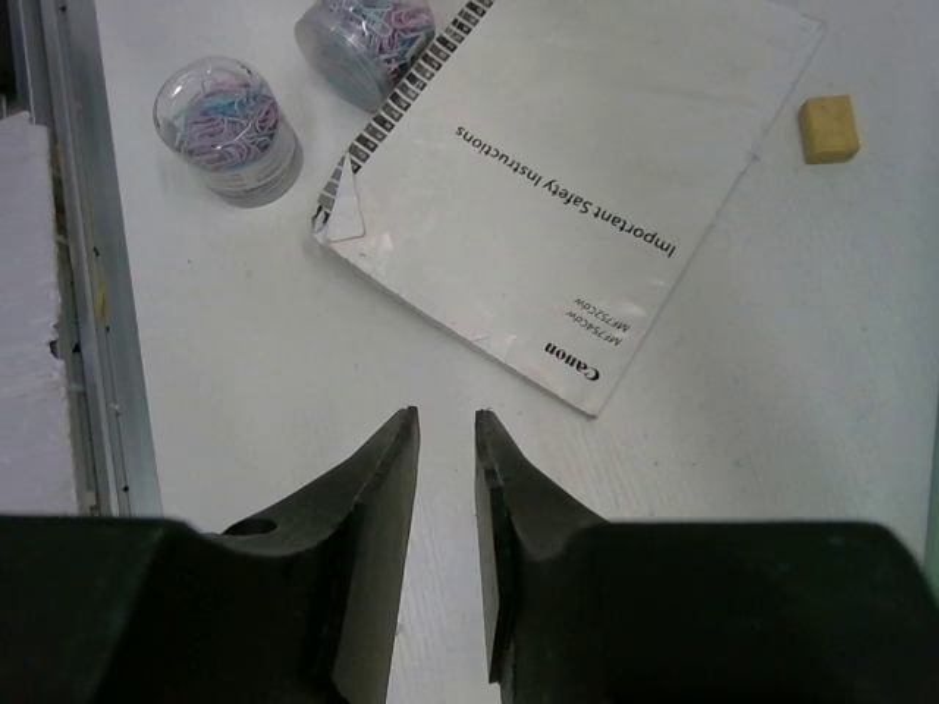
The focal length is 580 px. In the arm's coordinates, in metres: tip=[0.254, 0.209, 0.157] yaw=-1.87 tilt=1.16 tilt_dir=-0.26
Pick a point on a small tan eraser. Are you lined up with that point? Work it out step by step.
Small tan eraser: at (826, 118)
Where the gripper would land, going straight down: (479, 470)
Offset right in the image ≈ 0.181 m
Offset up in the image ≈ 0.178 m
Image right, in the arm's axes = (cos(yaw), sin(yaw)) = (cos(-1.87), sin(-1.87)) = (-0.295, -0.956)
Image up, in the arm's axes = (-sin(yaw), cos(yaw)) = (0.956, -0.295)
Move = offset right × image right + offset up × image up = 0.181 × (-0.295, -0.956) + 0.178 × (0.956, -0.295) = (0.117, -0.226) m
New position = tip + move = (0.254, 0.209) + (0.117, -0.226) = (0.371, -0.017) m
Length of the move = √(0.117² + (-0.226)²) = 0.254 m
Lined up (within 0.02 m)? 0.254 ≥ 0.02, so no
